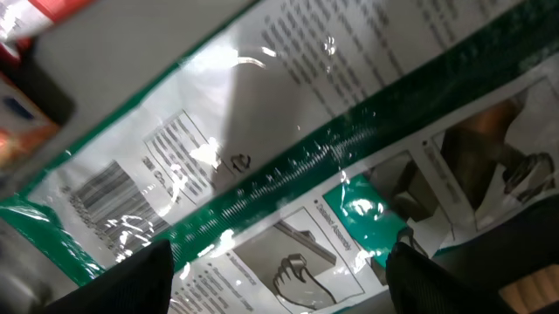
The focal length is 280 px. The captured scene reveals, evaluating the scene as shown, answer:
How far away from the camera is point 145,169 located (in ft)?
0.389

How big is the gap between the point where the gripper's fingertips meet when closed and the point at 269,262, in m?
0.037

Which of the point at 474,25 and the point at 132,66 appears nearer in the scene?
the point at 474,25

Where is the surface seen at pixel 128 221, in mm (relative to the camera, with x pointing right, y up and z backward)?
(-68, -28, -125)

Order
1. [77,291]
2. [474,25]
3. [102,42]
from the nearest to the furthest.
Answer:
1. [77,291]
2. [474,25]
3. [102,42]

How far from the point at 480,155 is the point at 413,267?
5.4cm

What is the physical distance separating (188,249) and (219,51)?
0.087m

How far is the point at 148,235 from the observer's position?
126mm

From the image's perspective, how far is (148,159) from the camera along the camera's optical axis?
117mm

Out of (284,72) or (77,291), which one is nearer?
(77,291)

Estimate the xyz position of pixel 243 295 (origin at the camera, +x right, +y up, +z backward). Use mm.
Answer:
(-18, -67, -136)

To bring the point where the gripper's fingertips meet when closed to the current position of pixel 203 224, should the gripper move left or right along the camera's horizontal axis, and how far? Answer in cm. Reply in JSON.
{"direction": "left", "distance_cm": 3.3}

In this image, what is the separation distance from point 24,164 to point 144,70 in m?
0.072

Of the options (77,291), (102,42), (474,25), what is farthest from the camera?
(102,42)

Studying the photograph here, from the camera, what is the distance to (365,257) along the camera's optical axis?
0.410 feet

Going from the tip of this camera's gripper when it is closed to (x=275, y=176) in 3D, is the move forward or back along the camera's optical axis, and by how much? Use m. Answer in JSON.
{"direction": "forward", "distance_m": 0.021}

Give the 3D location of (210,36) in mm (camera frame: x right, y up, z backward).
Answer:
(-28, 48, -111)

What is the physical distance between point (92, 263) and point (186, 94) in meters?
0.096

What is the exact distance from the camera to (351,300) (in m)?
0.134

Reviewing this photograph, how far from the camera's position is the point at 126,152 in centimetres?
11.8

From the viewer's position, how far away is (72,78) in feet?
0.386

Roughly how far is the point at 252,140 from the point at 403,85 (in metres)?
0.059

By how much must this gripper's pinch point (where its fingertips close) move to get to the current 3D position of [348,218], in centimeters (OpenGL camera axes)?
(2.9, 0.8, -2.4)

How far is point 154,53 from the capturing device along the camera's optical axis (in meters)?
0.114

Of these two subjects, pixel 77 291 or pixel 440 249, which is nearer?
pixel 77 291

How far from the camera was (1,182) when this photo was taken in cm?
13.0
